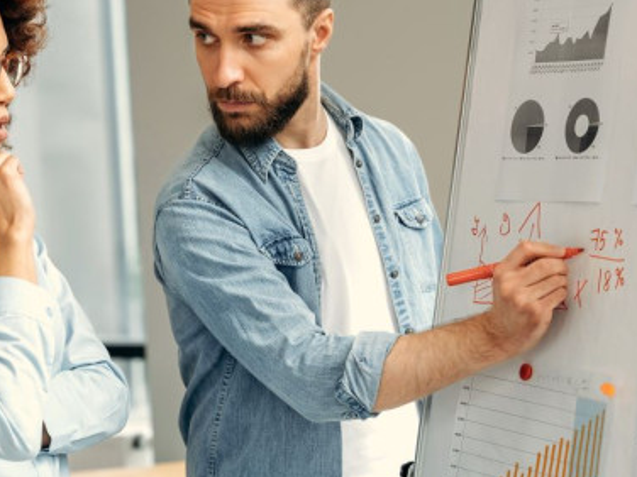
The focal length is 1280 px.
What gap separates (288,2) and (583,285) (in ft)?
1.94

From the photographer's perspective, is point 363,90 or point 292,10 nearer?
point 292,10

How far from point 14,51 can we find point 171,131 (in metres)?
1.70

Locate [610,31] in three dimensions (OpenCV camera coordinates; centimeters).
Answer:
(36, -26, 160)

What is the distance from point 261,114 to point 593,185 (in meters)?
0.49

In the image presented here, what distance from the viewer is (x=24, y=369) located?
5.34 feet

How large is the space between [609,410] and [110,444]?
9.41 feet

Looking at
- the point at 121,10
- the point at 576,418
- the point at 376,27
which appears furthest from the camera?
the point at 121,10

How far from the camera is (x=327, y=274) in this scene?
73.4 inches

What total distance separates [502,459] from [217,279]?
0.44m

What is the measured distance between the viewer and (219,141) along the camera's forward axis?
6.10ft

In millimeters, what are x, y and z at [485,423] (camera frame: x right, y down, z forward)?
(220, 245, 1695)

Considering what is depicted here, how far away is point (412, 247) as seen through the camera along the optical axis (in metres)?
1.99

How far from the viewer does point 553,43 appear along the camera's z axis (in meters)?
1.68

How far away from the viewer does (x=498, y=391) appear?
1681mm

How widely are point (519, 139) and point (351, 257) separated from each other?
12.6 inches

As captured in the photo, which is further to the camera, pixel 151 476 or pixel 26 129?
pixel 26 129

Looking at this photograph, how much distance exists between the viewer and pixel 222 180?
1805mm

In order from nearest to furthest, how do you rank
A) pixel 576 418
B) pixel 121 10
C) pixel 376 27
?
1. pixel 576 418
2. pixel 376 27
3. pixel 121 10

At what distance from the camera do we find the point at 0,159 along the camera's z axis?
1.76m

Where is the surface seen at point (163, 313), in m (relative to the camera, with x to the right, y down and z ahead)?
(-0.44, 0.22, 3.66)

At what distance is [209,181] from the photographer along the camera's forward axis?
179cm

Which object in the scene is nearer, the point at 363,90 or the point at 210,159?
the point at 210,159
